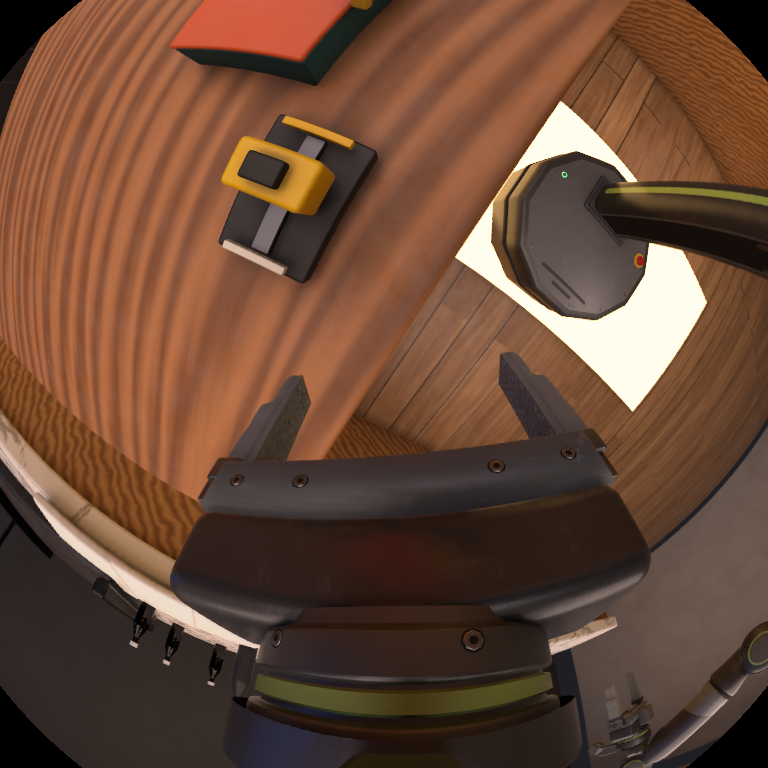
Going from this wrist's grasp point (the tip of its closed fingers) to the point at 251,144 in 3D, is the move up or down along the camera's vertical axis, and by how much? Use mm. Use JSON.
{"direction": "up", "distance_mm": 127}

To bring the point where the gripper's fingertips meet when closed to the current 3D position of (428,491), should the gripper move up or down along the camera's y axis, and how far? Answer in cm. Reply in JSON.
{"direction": "down", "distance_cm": 2.8}

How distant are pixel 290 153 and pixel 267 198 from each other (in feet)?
0.091

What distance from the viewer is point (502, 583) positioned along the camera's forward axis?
41mm

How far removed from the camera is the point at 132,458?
0.341m

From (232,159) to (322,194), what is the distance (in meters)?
0.059

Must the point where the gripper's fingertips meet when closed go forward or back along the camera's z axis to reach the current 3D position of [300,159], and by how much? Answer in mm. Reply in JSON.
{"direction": "back", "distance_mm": 46}

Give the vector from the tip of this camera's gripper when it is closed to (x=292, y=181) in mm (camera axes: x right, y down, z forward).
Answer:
(-58, -103, -40)

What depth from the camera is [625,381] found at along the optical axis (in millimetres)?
1119

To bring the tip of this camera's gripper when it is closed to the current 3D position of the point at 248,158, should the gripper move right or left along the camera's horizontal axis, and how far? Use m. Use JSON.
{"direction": "left", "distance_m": 0.079}

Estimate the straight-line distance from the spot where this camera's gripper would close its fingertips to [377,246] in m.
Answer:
0.108

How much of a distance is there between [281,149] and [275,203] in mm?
31

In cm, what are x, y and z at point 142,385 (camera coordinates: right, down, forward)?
(-29.0, 0.2, 27.1)

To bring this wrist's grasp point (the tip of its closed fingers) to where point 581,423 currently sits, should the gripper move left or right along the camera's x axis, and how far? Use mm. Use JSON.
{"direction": "right", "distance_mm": 63}

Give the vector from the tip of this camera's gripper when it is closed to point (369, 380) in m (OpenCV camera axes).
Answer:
(-0.023, 0.000, 0.097)

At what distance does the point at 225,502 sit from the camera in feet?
0.221

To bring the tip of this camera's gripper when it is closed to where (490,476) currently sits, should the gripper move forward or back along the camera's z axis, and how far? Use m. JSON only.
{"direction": "back", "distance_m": 0.099}

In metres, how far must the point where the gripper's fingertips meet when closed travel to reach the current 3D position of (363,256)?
0.106

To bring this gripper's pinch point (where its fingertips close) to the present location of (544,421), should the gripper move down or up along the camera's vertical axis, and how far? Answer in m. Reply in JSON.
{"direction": "down", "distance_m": 0.017}

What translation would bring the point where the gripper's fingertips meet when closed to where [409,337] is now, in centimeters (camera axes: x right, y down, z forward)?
(8.5, -17.0, 92.1)
